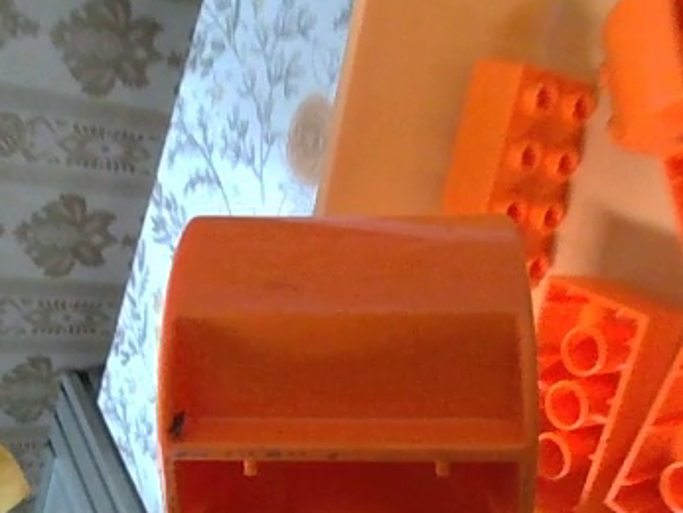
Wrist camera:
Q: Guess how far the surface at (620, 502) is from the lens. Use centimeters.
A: It's 19 cm away.
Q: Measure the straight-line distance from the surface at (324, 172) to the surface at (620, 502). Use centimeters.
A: roughly 12 cm
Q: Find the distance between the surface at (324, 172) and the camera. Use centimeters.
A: Maybe 23 cm.
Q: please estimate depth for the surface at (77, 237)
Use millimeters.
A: That's 566 mm.
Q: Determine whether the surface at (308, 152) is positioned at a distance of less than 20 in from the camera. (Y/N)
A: Y
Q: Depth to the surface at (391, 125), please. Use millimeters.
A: About 230 mm.
